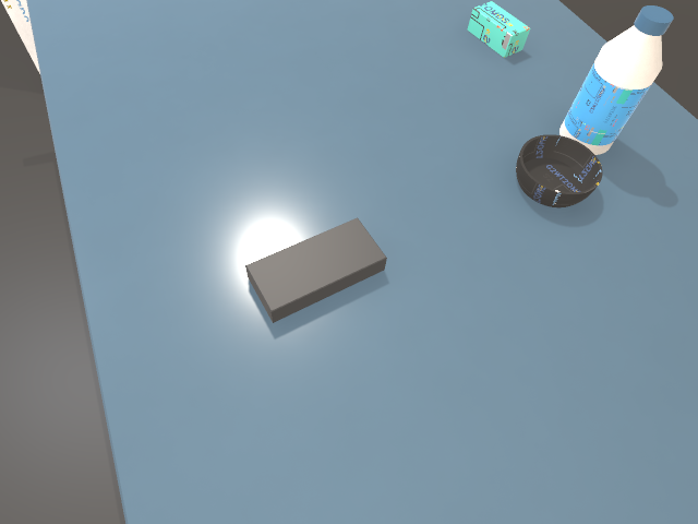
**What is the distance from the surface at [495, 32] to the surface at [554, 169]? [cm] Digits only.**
23.3

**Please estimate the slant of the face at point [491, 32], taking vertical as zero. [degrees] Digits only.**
0

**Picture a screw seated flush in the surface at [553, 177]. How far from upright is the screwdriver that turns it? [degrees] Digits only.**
0

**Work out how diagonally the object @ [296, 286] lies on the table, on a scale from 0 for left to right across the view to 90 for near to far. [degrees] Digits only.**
30

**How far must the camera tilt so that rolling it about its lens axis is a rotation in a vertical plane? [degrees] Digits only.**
56

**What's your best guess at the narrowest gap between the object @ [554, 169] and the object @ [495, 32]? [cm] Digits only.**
18.1

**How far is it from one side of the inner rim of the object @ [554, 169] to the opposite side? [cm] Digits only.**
8.2

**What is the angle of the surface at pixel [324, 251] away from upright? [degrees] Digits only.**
90

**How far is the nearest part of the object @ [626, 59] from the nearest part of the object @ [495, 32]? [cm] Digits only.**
13.4

